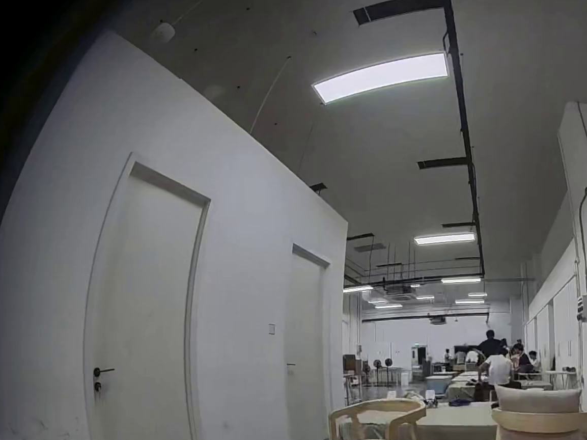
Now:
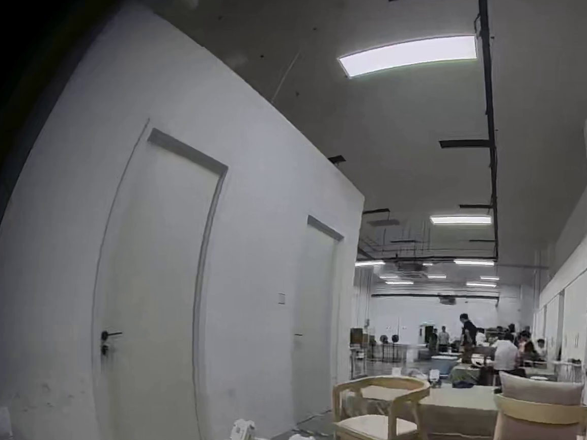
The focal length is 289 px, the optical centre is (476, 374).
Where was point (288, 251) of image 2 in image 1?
[275, 281]
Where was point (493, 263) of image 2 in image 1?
[480, 279]
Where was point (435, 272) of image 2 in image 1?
[423, 293]
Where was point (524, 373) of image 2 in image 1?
[520, 385]
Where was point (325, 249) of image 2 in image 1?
[311, 277]
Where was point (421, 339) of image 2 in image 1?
[414, 361]
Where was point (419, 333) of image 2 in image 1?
[412, 355]
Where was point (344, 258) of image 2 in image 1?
[332, 285]
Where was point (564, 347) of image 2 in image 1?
[557, 356]
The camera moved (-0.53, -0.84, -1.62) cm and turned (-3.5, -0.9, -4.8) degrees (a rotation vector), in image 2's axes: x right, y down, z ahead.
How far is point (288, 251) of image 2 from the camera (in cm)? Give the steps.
In image 1: (275, 281)
Lens distortion: too large to triangulate
Estimated depth ≈ 225.7 cm
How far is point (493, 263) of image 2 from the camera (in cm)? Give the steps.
In image 1: (480, 279)
Lens distortion: too large to triangulate
Estimated depth ≈ 744.9 cm
